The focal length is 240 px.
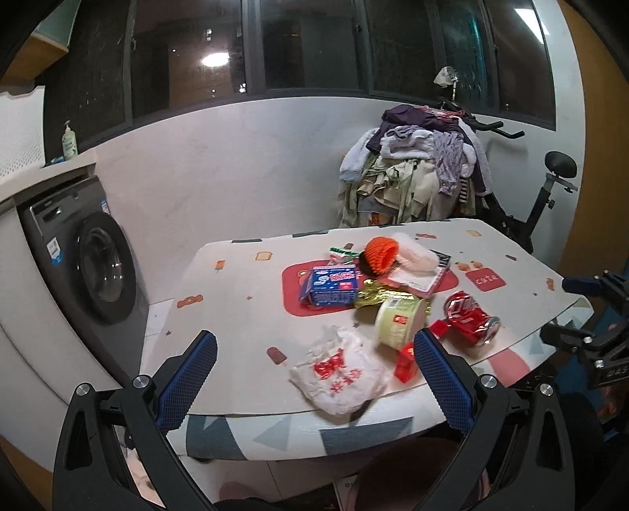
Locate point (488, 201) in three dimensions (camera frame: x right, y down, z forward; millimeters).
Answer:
(1023, -349, 1101)

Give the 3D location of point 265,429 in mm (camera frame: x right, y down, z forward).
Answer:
(-58, 210, 245)

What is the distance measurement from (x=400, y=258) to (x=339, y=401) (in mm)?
325

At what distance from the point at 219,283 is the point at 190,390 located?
0.463 metres

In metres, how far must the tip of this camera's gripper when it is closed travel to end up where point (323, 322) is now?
0.281

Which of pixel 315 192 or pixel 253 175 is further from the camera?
pixel 315 192

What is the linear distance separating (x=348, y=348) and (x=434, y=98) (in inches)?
81.81

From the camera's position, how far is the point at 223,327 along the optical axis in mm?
399

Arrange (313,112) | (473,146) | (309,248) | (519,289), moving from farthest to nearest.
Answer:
(313,112)
(473,146)
(309,248)
(519,289)

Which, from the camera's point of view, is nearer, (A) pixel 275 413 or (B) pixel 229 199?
(A) pixel 275 413

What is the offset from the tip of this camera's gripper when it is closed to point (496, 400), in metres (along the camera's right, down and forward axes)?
(0.060, 0.011, -0.079)

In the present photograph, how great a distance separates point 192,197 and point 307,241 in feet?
2.523

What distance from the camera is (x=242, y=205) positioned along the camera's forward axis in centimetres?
120.7

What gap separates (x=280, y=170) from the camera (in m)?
1.193

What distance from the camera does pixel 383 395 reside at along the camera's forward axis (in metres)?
0.275

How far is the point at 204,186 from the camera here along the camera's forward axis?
108.3 centimetres

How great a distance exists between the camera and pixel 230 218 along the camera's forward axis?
3.976ft

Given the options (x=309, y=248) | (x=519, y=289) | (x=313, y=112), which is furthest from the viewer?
(x=313, y=112)

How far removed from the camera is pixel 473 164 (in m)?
0.824

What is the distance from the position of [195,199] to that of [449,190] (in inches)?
46.30

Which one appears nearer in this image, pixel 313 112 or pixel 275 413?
pixel 275 413

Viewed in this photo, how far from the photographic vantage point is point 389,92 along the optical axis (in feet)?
4.372

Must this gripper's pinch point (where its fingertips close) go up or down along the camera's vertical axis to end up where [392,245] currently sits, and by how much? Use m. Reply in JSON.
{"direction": "up", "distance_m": 0.065}

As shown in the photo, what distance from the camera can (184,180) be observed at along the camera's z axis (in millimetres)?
1025

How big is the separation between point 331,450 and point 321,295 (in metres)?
0.260

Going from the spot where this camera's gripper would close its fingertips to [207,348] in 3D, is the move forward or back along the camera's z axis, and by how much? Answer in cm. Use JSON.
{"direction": "back", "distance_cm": 3.1}

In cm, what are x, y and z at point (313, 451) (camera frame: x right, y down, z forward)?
(0.2, 22.7, 22.4)
